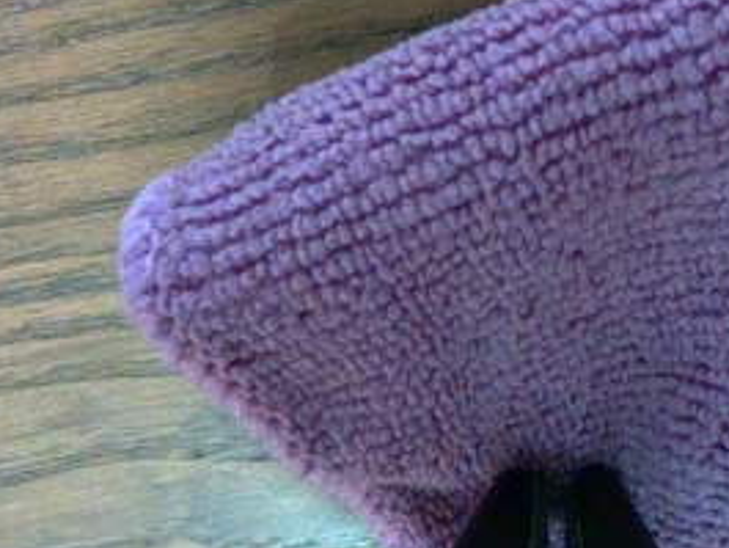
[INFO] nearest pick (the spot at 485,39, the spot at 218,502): the spot at 485,39
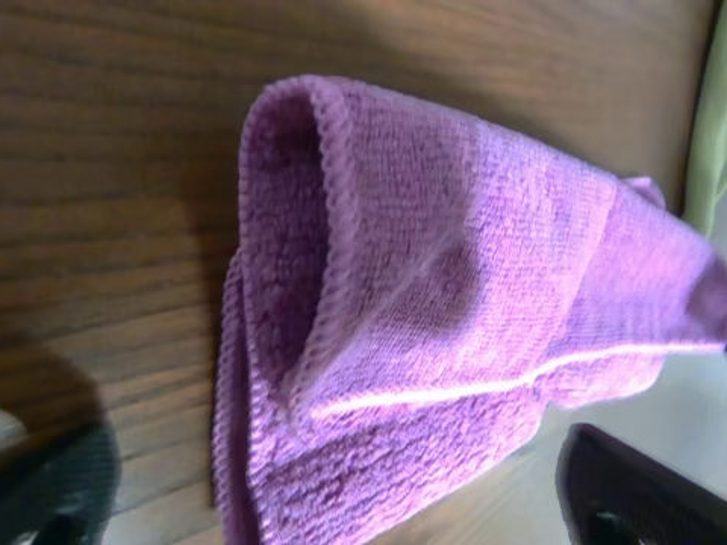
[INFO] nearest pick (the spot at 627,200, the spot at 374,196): the spot at 374,196
